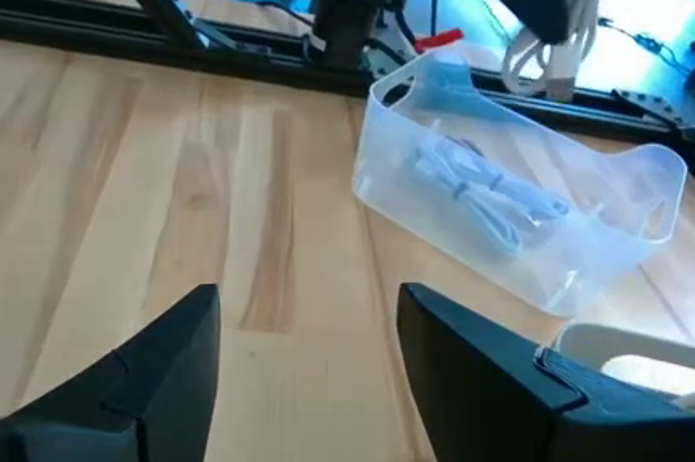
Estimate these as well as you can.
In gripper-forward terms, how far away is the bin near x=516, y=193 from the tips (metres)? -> 0.197
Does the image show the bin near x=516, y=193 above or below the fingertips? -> above
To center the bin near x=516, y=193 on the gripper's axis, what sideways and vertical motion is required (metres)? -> right: 0.132; down: 0.034
